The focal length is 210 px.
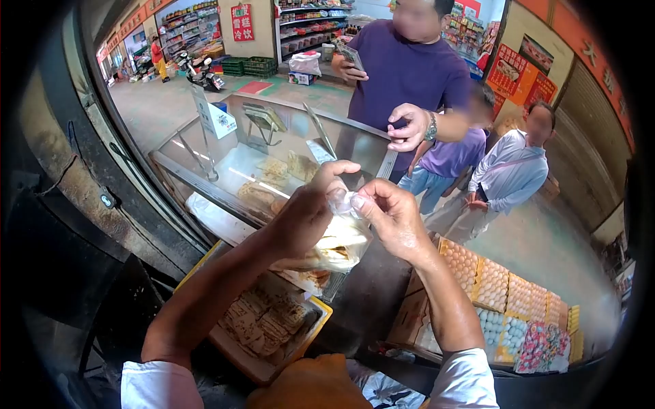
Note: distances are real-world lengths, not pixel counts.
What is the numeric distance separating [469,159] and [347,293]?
4.099 ft

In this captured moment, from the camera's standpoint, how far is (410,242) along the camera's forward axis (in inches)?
9.80

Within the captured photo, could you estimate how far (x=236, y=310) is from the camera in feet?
2.914

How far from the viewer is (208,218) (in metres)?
0.814

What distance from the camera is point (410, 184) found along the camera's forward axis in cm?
131.1

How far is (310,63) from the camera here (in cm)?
256.1

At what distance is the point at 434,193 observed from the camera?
48.85 inches

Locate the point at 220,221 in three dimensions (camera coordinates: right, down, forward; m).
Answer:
(-0.444, 0.058, 0.837)

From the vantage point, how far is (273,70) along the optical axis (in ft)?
10.296

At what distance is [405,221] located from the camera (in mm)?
249

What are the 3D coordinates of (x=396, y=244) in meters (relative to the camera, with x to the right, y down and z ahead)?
(0.095, 0.046, 0.253)

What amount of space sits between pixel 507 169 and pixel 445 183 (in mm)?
430

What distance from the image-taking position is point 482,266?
0.897m

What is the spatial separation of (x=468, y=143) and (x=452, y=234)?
0.622m

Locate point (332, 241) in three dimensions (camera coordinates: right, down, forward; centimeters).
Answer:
(1.6, 5.6, 33.8)

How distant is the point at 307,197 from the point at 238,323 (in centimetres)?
90.6
